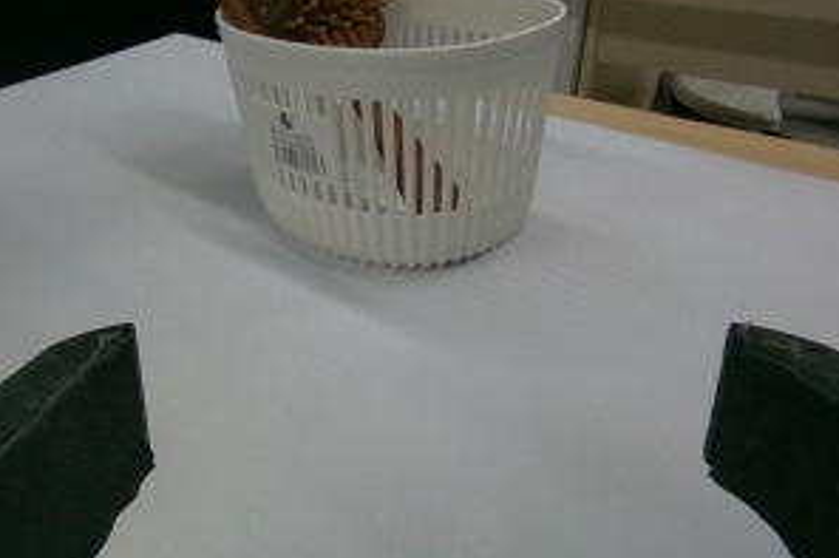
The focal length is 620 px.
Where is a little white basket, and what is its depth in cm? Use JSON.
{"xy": [443, 92], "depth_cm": 23.3}
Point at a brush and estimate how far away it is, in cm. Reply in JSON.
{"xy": [299, 4], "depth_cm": 28.4}
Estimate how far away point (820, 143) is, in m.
1.63
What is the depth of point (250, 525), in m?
0.19
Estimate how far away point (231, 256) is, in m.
0.31
